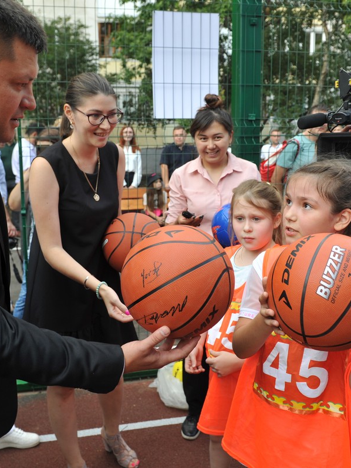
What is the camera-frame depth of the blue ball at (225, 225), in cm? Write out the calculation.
Edges: (224, 205), (233, 246)
Physical size across the line of sight: about 28.3 cm
Size in pixels = sqrt((233 - 224)^2 + (246 - 205)^2) = 42 px
Focal length: about 500 px
Depth = focal length * physical size / size in pixels = 500 * 28.3 / 42 = 336.9 cm
